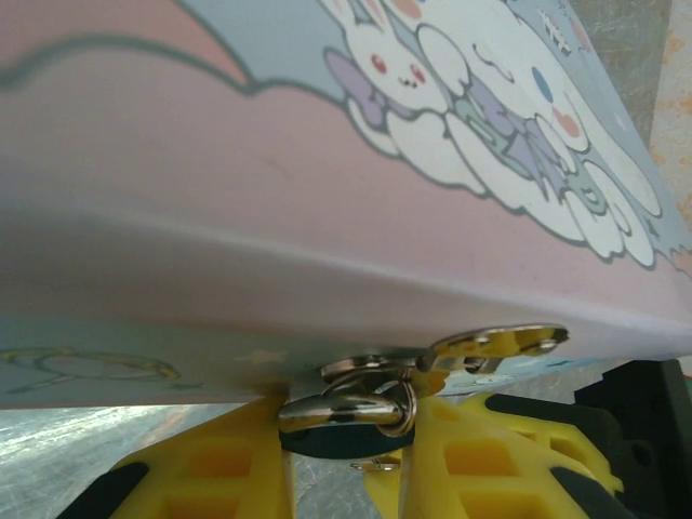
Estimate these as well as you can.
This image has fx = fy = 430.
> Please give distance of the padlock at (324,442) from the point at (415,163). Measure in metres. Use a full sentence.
distance from the padlock at (324,442) to the point at (415,163) is roughly 0.050m
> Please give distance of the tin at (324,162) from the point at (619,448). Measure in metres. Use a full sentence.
distance from the tin at (324,162) to the point at (619,448) is roughly 0.130m
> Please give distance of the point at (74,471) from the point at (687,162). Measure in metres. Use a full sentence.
distance from the point at (74,471) to the point at (687,162) is roughly 0.694m
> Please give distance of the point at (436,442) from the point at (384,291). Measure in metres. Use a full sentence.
distance from the point at (436,442) to the point at (384,291) is roughly 0.036m
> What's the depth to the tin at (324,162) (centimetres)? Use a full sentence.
From the lens, the tin at (324,162) is about 4.7cm away.
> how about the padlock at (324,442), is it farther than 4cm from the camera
yep
